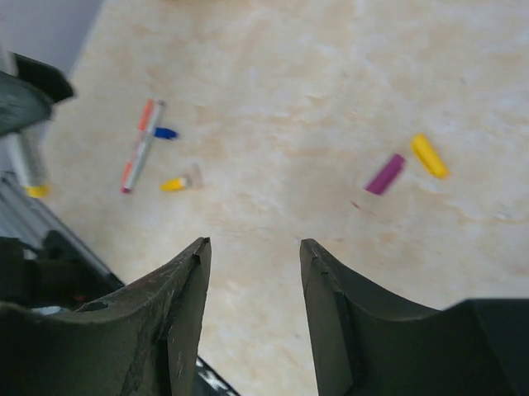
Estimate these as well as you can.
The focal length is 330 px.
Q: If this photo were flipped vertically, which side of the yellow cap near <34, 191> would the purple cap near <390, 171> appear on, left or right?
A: right
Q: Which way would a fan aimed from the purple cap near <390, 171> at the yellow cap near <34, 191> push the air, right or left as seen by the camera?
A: left
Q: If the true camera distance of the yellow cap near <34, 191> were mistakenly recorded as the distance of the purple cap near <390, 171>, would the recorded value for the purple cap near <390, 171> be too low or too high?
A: too low
